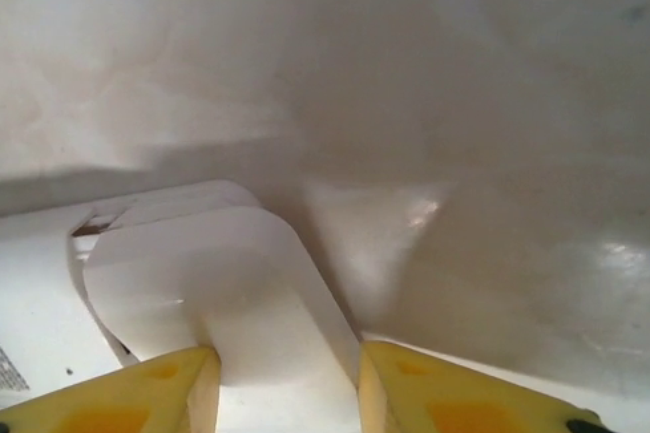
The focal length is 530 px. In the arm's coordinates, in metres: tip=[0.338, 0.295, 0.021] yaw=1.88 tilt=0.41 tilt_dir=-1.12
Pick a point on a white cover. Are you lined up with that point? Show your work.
White cover: pixel (212, 290)
Going straight down, the gripper lands at: (288, 366)
Offset right in the picture ≈ -0.013 m
Offset up in the picture ≈ 0.016 m
Picture right, in the arm's axes = (cos(yaw), sin(yaw)) = (cos(1.88), sin(1.88)) = (-0.304, 0.953)
Picture up, in the arm's axes = (-sin(yaw), cos(yaw)) = (-0.953, -0.304)
Move = offset right · picture right + offset up · picture up = -0.013 · (-0.304, 0.953) + 0.016 · (-0.953, -0.304) = (-0.011, -0.017) m
Target = tip + move = (0.338, 0.295) + (-0.011, -0.017) = (0.327, 0.278) m
Length of the move = √((-0.011)² + (-0.017)²) = 0.02025 m
Lined up (within 0.02 m)? 0.02025 ≥ 0.02, so no
